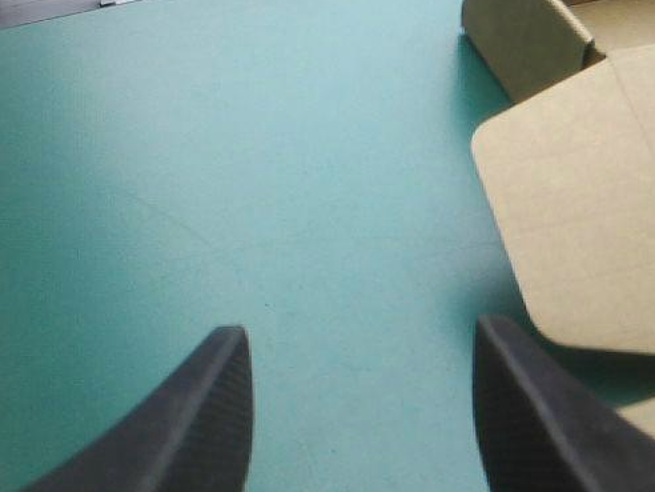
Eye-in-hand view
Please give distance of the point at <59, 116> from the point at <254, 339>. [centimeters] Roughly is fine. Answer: 25 cm
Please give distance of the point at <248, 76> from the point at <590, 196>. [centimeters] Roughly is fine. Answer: 30 cm
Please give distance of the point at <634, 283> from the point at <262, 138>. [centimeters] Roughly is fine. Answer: 27 cm
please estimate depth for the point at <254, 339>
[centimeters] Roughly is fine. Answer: 36 cm
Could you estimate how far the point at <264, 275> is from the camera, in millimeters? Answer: 389 mm
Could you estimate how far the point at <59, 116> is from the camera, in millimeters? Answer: 489 mm
